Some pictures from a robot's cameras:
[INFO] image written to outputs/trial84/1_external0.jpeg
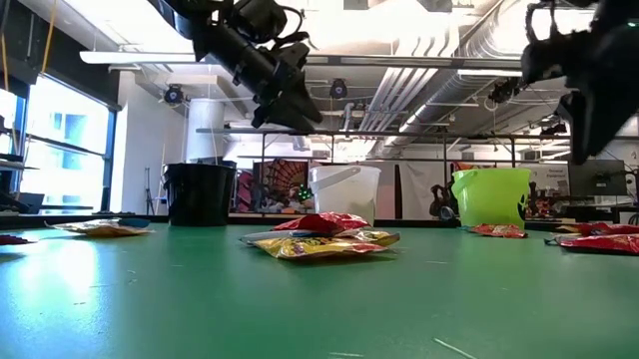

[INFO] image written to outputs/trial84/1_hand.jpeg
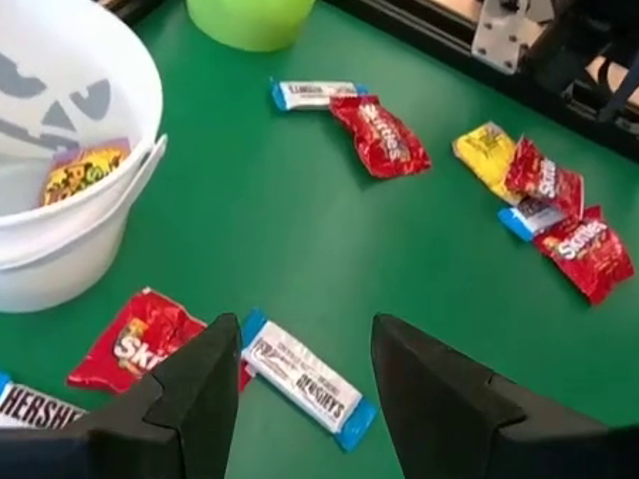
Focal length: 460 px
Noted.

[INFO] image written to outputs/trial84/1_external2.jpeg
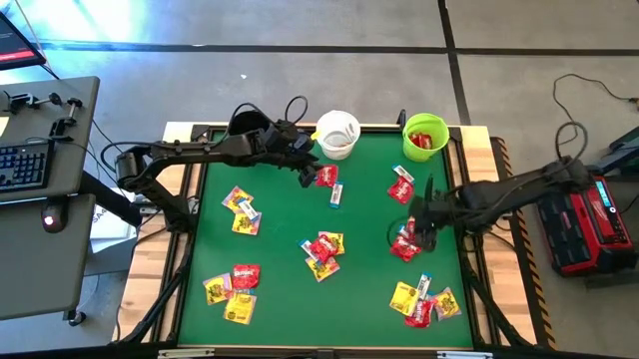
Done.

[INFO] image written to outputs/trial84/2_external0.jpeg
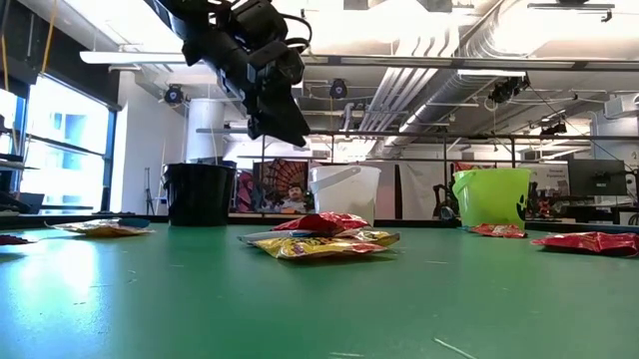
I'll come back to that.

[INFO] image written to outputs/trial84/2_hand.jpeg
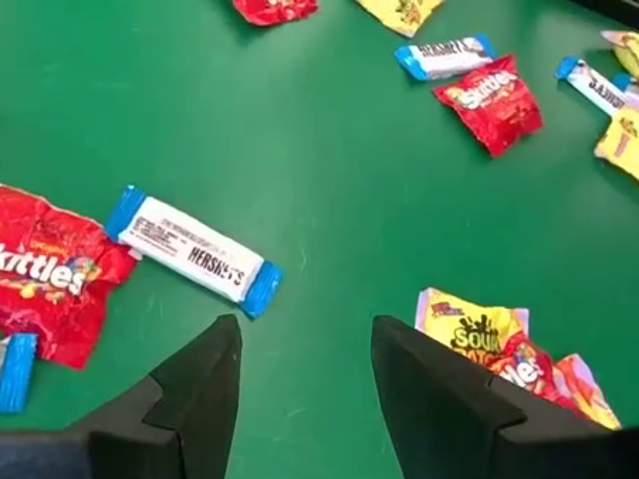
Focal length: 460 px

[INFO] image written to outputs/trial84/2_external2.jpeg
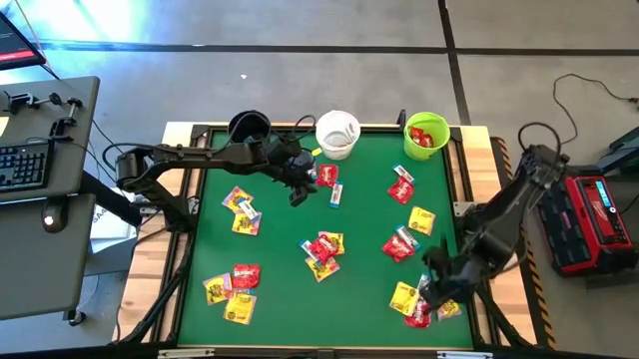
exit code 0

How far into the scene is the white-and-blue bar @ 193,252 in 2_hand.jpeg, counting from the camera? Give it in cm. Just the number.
24.2

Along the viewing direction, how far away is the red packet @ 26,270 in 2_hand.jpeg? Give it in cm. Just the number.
21.5

